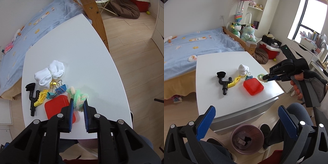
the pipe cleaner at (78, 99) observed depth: 12 centimetres.
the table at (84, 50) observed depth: 17 centimetres.
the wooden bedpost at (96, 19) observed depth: 26 centimetres.
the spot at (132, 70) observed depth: 54 centimetres.
